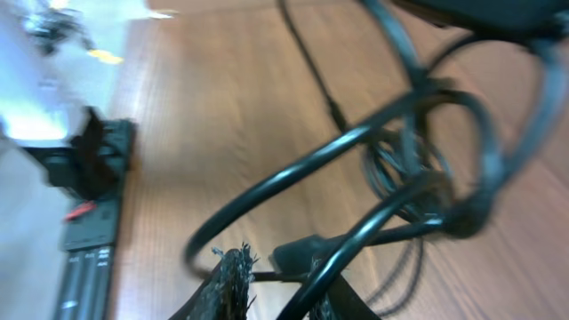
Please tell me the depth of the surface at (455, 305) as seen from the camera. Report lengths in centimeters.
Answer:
about 38.5 centimeters
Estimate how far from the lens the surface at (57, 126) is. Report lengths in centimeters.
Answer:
about 31.1 centimeters
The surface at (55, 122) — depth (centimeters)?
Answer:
about 30.8 centimeters
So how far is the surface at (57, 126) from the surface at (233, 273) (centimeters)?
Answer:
about 33.8 centimeters
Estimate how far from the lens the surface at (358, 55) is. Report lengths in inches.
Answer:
about 27.7 inches
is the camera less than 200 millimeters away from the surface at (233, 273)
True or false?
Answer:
true
